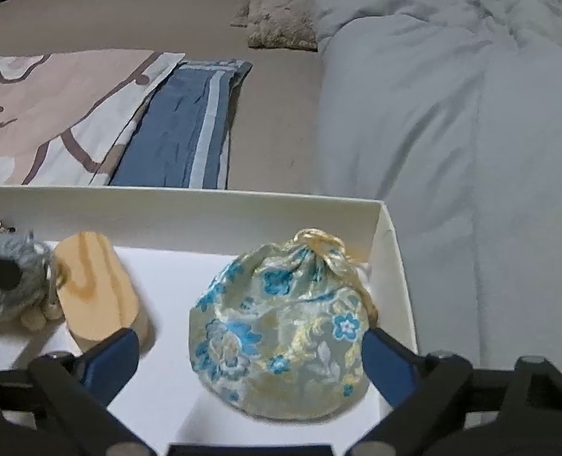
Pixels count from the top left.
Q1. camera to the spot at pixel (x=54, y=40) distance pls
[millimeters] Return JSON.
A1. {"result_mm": 593}

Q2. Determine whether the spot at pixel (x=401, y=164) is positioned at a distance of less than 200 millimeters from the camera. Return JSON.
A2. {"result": false}

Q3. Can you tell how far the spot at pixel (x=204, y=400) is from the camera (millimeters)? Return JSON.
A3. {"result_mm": 196}

